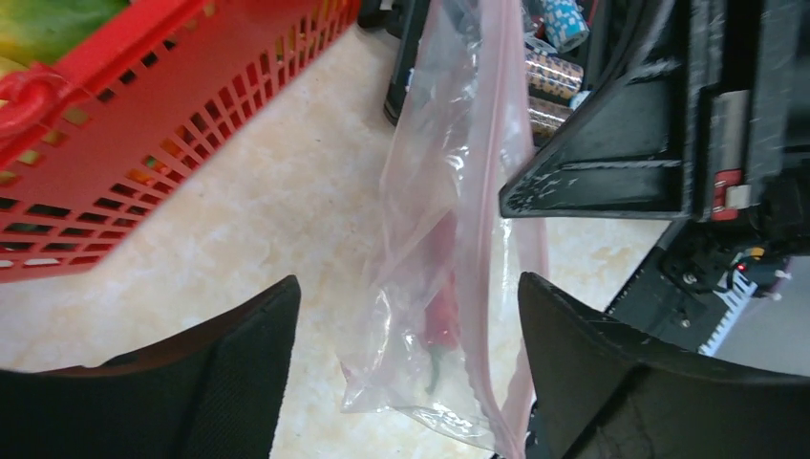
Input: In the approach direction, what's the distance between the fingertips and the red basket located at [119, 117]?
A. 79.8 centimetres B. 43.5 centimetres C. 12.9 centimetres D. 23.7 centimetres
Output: C. 12.9 centimetres
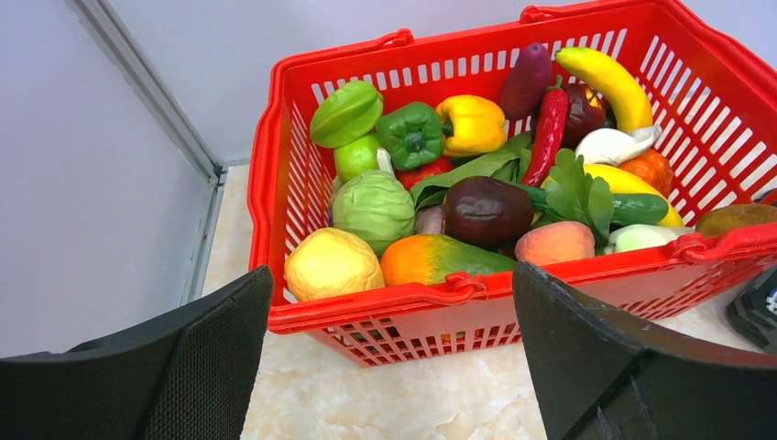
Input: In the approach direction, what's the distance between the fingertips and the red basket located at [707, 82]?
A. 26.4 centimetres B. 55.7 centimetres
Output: A. 26.4 centimetres
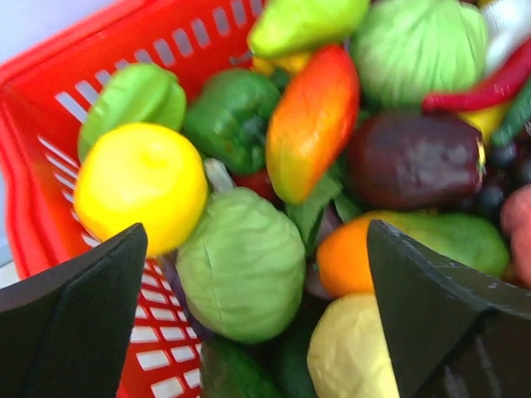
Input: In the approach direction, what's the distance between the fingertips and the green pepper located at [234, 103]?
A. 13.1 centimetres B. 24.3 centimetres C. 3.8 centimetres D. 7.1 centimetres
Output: A. 13.1 centimetres
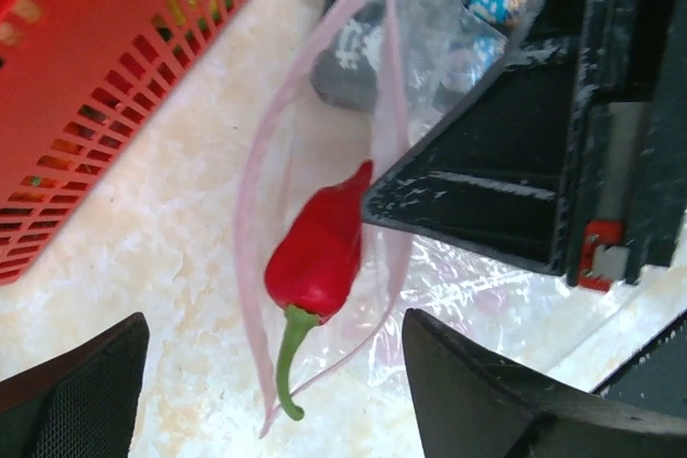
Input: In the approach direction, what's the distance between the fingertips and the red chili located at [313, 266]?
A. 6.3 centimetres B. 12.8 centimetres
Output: A. 6.3 centimetres
